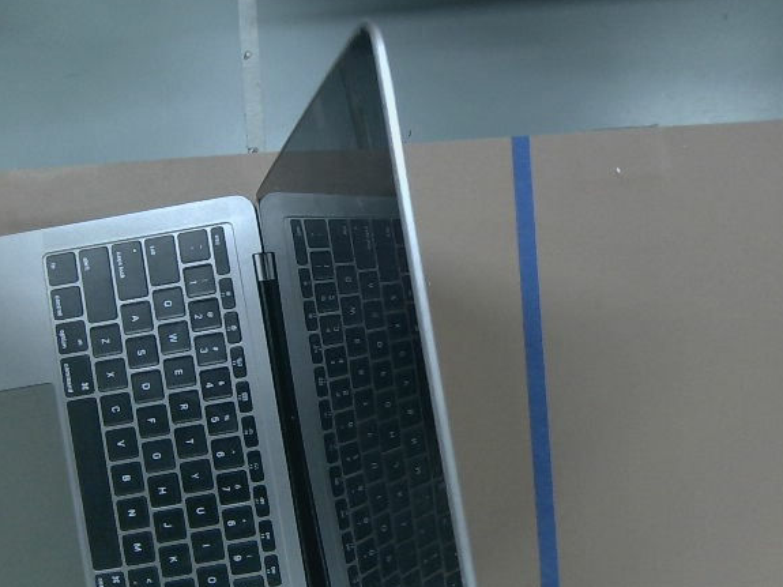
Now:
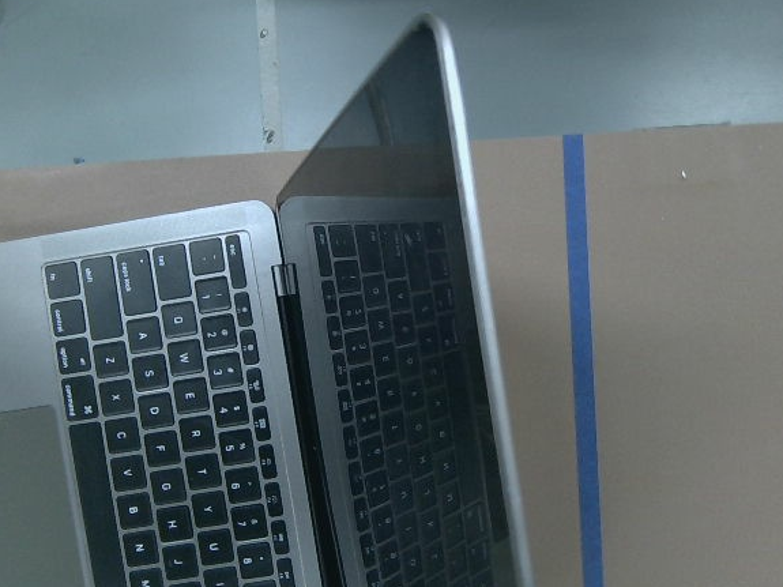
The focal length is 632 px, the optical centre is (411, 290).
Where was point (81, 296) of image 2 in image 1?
[78, 283]
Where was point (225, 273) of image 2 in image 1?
[210, 260]
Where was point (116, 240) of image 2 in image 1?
[111, 232]
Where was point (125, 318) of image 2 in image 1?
[120, 302]
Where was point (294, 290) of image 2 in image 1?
[273, 276]
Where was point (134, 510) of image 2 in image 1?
[126, 478]
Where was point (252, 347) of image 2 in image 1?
[235, 328]
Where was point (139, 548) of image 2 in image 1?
[132, 513]
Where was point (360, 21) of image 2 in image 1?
[340, 43]
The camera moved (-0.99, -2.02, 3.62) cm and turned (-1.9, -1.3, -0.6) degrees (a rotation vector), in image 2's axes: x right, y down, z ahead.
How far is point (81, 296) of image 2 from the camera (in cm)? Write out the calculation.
In image 1: (78, 283)
Lens distortion: small
With the camera's turn undone = (78, 283) rotated by (1.9, 1.3, 0.6) degrees = (96, 259)
Shift in y = 259 − 296 = -37 px
Pixels from centre = 259 − 290 = -31 px
Depth = (focal length × move down − pixels from centre × move ahead) / shift = (632 × (-2.02) − (-31) × 3.62) / (-37) = (-1276.64 − (-112.22)) / (-37) = -1164.42 / (-37) = 31.5 cm
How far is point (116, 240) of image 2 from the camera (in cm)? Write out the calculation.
In image 1: (111, 232)
Lens distortion: small
With the camera's turn undone = (111, 232) rotated by (1.9, 1.3, 0.6) degrees = (128, 208)
Shift in y = 208 − 240 = -32 px
Pixels from centre = 208 − 290 = -82 px
Depth = (focal length × move down − pixels from centre × move ahead) / shift = (632 × (-2.02) − (-82) × 3.62) / (-32) = (-1276.64 − (-296.84)) / (-32) = -979.8 / (-32) = 30.6 cm
